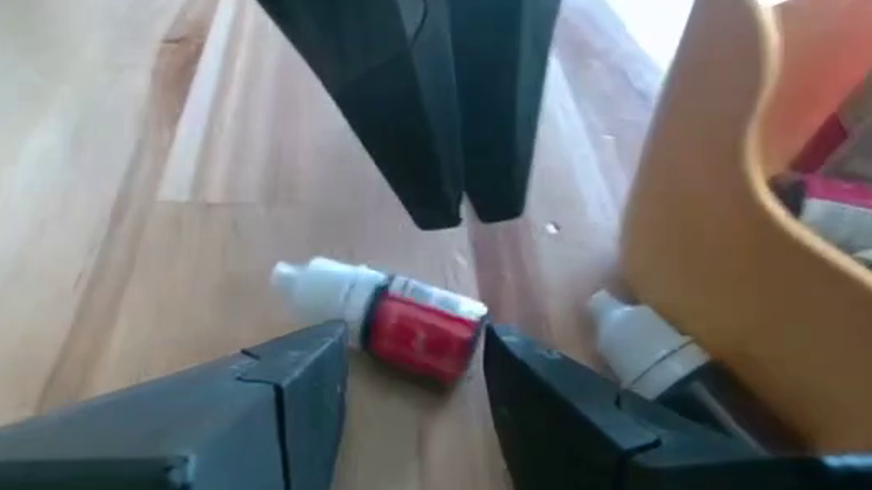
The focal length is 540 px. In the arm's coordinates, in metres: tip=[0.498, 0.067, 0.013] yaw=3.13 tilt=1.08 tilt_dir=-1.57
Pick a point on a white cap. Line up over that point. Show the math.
White cap: at (324, 291)
Going straight down, the gripper lands at: (422, 342)
Offset right in the image ≈ -0.021 m
Offset up in the image ≈ 0.015 m
Image right, in the arm's axes = (cos(yaw), sin(yaw)) = (cos(3.13), sin(3.13)) = (-1.000, 0.012)
Image up, in the arm's axes = (-sin(yaw), cos(yaw)) = (-0.012, -1.000)
Move = offset right · image right + offset up · image up = -0.021 · (-1.000, 0.012) + 0.015 · (-0.012, -1.000) = (0.021, -0.015) m
Goal = tip + move = (0.498, 0.067) + (0.021, -0.015) = (0.519, 0.052) m
Distance to move = √(0.021² + (-0.015)²) = 0.026 m
Already lined up (within 0.02 m)? 0.026 ≥ 0.02, so no
